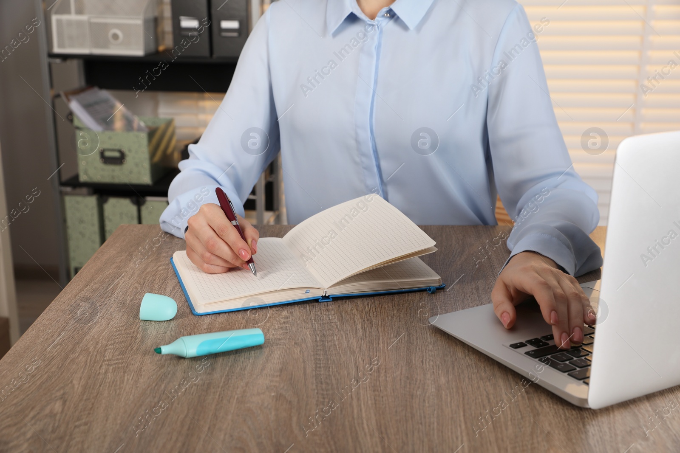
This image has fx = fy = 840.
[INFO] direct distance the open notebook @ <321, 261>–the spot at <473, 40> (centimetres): 43.3
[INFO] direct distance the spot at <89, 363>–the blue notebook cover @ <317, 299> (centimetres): 24.8
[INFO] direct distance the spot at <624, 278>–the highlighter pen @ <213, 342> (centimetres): 37.2
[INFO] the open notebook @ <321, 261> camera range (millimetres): 951
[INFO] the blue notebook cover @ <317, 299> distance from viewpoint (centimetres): 90.4
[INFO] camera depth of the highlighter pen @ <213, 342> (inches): 31.0
